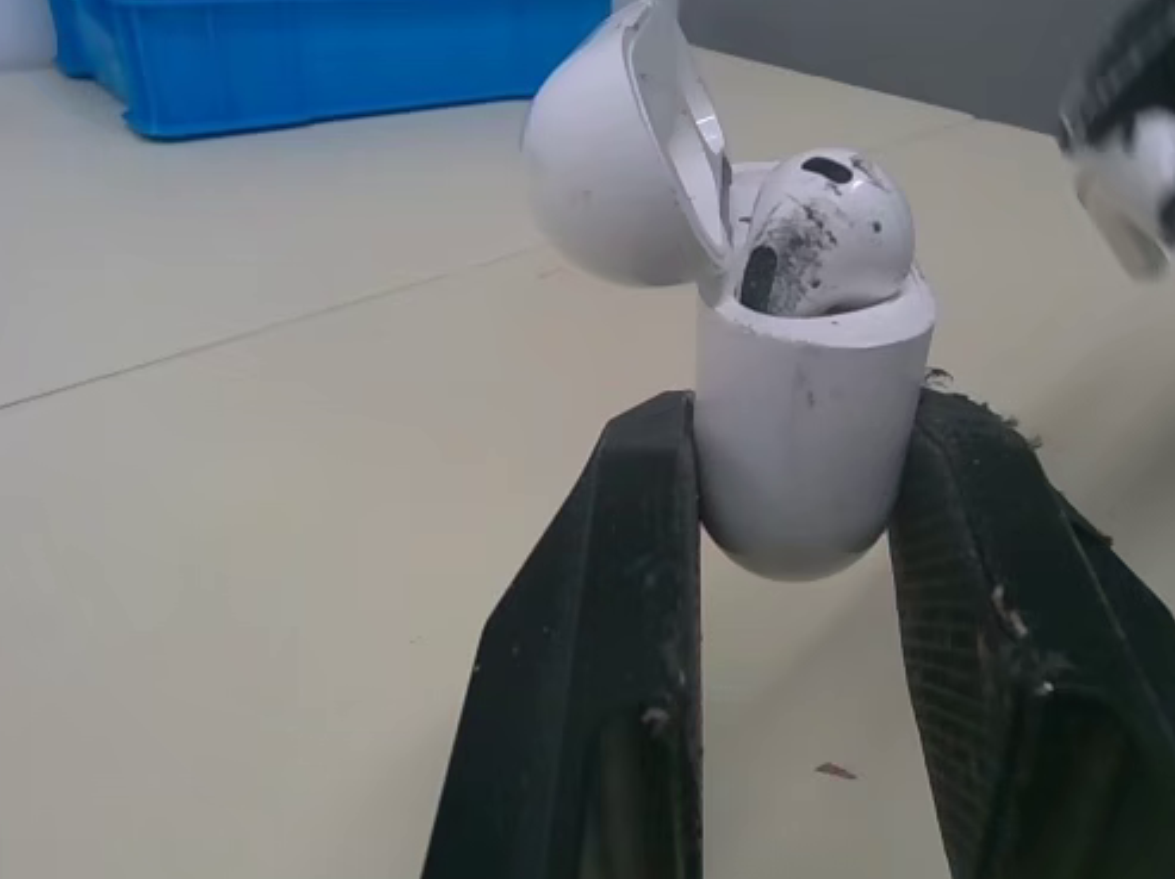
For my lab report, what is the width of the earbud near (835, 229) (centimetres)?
Looks like 1.3 cm.

